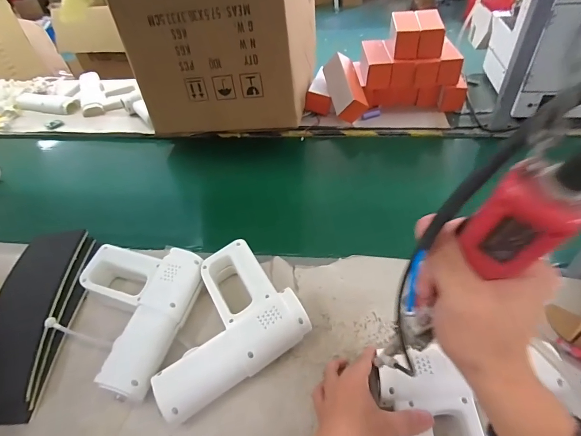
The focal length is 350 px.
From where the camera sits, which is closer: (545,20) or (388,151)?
(545,20)

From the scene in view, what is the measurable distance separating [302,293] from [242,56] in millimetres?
520

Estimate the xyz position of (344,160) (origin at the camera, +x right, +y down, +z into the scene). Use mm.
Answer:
(149, -160, 973)

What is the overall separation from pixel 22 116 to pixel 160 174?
21.61 inches

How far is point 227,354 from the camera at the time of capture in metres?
0.44

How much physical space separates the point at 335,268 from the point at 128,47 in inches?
26.29

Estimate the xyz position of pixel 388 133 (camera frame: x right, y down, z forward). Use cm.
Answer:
(24.9, -21.4, 89.0)

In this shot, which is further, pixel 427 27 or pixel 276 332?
pixel 427 27

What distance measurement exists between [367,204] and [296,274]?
48.7cm

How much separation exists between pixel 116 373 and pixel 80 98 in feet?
3.47

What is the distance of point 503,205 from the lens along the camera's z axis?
0.18m

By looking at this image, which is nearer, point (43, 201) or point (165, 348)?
point (165, 348)

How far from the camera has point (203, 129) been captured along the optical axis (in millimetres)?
882

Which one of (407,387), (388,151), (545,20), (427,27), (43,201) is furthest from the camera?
(43,201)

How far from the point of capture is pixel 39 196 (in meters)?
1.21

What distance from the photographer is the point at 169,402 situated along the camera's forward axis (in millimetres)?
416

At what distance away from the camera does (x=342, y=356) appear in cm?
48.7

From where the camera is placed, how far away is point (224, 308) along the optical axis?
0.50 meters

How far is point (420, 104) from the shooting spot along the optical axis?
940mm

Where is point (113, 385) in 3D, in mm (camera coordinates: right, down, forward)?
(-219, 208, 435)

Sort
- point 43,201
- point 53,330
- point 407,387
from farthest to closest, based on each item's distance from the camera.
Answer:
point 43,201
point 53,330
point 407,387

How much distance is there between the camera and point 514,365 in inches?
8.31

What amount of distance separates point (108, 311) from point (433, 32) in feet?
3.01
